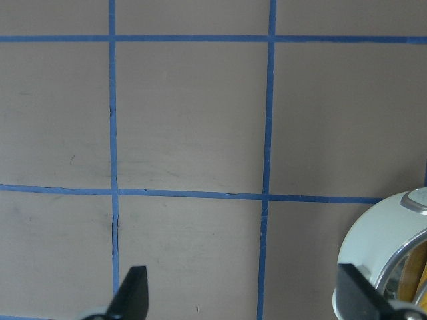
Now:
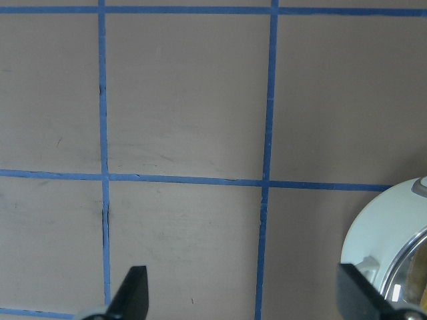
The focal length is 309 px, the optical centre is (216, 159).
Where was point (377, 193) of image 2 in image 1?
[370, 205]
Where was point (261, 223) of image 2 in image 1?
[262, 234]
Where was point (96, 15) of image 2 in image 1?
[107, 43]
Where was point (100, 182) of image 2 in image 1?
[110, 196]
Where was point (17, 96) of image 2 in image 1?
[33, 117]
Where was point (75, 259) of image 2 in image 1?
[86, 270]
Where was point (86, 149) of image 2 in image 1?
[97, 166]
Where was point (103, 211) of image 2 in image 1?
[112, 224]
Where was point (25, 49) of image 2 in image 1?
[41, 73]
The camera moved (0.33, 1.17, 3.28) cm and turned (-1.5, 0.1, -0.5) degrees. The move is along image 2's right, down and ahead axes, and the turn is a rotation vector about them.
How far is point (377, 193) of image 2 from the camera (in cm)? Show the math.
In image 1: (370, 205)
Lens distortion: small
Corrected for the turn = (370, 205) rotated by (1.5, -0.1, 0.5) degrees = (368, 198)
Parallax in x = 368 - 377 = -9 px, too small to triangulate
Depth ~ 44.1 cm
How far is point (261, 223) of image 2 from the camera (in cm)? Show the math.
In image 1: (262, 234)
Lens distortion: small
Corrected for the turn = (262, 234) rotated by (1.5, -0.1, 0.5) degrees = (261, 226)
Parallax in y = 226 - 223 = 3 px, too small to triangulate
Depth ~ 46.0 cm
